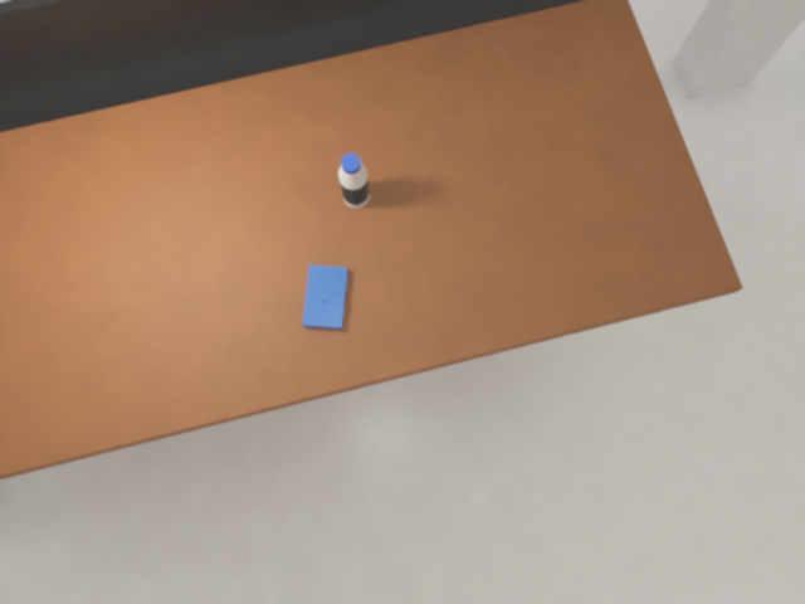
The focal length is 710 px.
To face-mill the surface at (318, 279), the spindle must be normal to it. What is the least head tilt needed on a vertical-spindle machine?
0°
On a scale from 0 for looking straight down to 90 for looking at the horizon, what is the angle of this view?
15°
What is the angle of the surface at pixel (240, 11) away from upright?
0°
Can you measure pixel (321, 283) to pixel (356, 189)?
17cm
